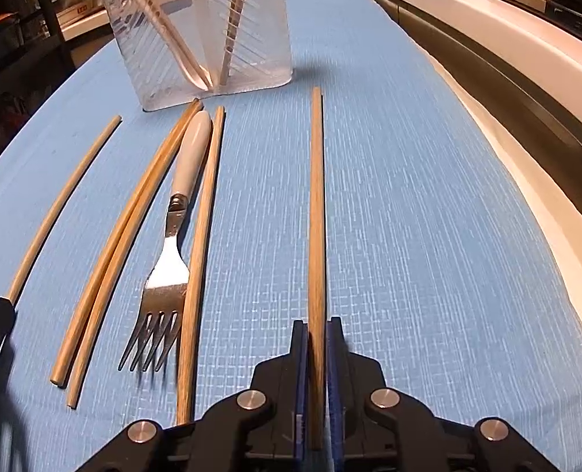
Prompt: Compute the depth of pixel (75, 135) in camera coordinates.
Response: 29.0 centimeters.

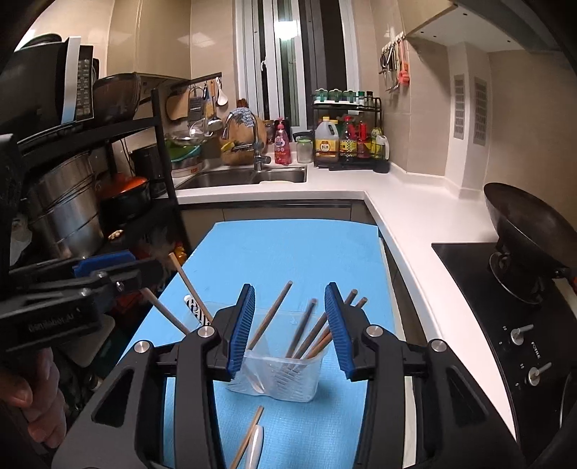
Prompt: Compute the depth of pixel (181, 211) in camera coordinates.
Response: 94.4 centimeters.

